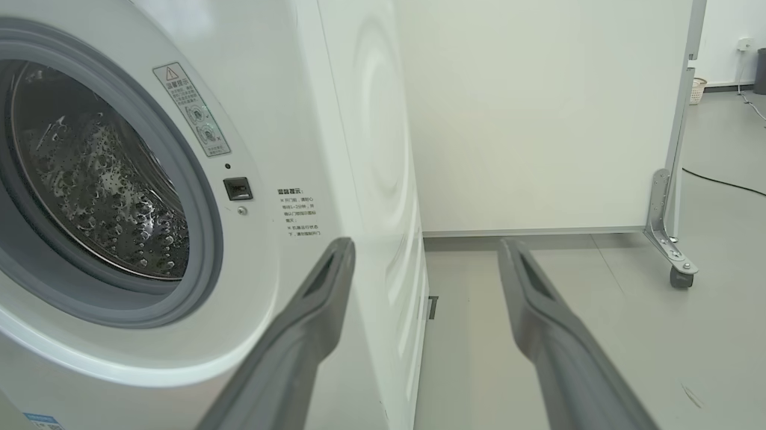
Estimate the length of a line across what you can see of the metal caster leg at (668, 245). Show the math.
Physical size ≈ 26.1 cm
Edges: (652, 186), (681, 287)
Size in the image = sqrt((681 - 652)^2 + (287 - 186)^2) = 105 px
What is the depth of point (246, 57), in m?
0.268
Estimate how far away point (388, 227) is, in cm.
48.4
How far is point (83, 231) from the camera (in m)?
0.531
